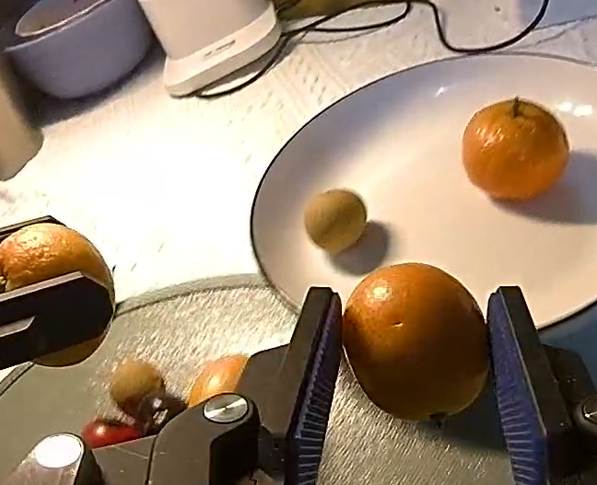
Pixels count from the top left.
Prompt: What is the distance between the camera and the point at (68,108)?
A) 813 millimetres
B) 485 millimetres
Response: B

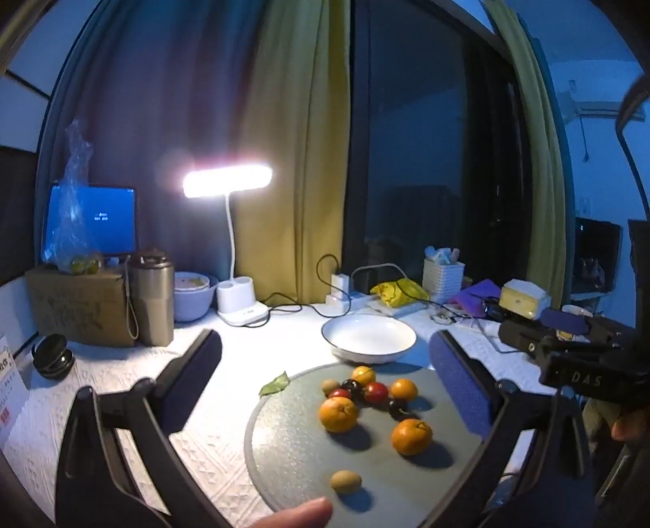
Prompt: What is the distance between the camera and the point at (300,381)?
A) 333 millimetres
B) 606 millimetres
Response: A

